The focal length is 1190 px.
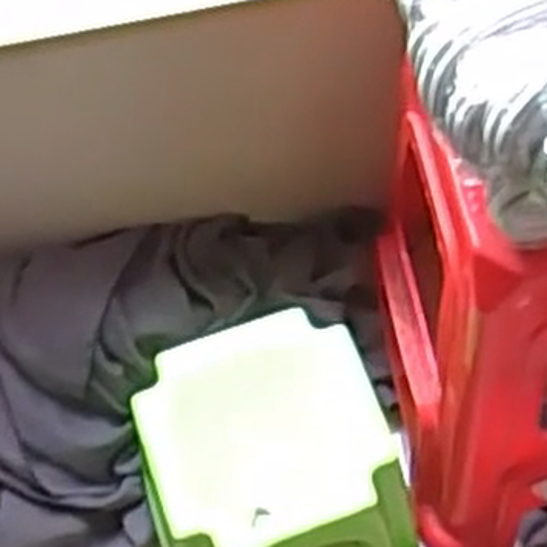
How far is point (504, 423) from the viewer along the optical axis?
3.671 ft

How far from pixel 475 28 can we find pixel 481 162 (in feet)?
0.296

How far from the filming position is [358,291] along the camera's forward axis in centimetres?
135.5

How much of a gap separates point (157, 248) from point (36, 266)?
136mm

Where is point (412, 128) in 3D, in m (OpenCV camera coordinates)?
(0.131, -0.137, 1.114)

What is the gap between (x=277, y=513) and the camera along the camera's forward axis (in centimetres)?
111.3

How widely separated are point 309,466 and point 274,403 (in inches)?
2.75

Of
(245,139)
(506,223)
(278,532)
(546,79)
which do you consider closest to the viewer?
(546,79)

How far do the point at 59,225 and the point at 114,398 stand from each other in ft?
0.707

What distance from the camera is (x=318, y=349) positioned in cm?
115.7

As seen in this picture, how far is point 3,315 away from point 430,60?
665 mm

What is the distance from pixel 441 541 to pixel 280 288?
13.21 inches

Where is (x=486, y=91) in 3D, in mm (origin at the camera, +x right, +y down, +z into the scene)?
(139, -119, 768)

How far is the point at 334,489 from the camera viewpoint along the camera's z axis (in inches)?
43.72

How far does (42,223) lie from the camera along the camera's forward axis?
1.401 m

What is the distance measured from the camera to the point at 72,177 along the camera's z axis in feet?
4.449

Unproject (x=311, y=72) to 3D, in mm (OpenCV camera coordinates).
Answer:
(38, -202, 1195)

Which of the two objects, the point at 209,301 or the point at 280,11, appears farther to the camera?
the point at 209,301

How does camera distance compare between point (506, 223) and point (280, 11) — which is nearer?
point (506, 223)

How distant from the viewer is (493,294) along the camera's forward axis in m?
0.947

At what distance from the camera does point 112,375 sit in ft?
4.377

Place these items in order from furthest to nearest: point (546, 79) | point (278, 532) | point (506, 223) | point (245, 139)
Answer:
point (245, 139) → point (278, 532) → point (506, 223) → point (546, 79)

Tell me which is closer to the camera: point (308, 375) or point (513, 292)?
point (513, 292)
